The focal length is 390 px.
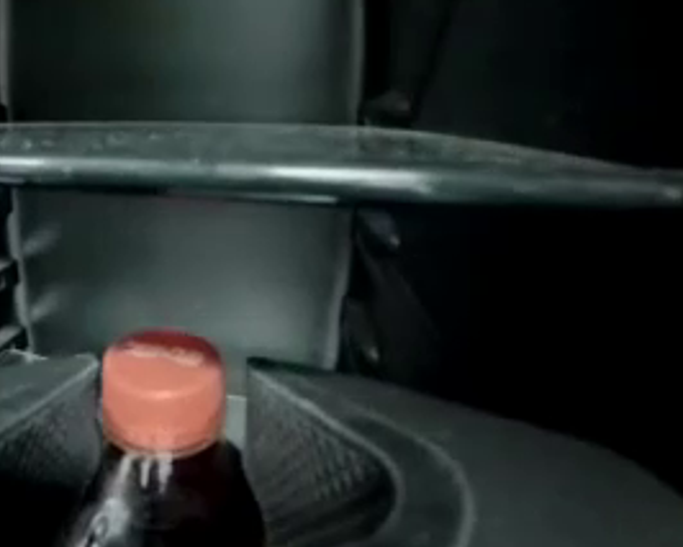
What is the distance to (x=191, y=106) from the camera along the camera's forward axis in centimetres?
23.2

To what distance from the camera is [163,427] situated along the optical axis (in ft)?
0.28

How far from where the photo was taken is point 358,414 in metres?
0.08

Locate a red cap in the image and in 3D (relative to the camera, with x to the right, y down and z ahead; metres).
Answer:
[165,386], at (-0.039, 0.028, 0.085)

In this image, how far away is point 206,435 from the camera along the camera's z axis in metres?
0.09

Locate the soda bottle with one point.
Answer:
(165, 545)

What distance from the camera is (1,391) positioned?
58 millimetres

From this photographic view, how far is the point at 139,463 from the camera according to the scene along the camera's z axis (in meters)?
0.09

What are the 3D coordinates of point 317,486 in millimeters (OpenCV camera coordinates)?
(-3, 45, 84)

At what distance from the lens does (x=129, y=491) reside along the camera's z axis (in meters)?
0.08

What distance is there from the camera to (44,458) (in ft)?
0.22

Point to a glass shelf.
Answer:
[214, 160]
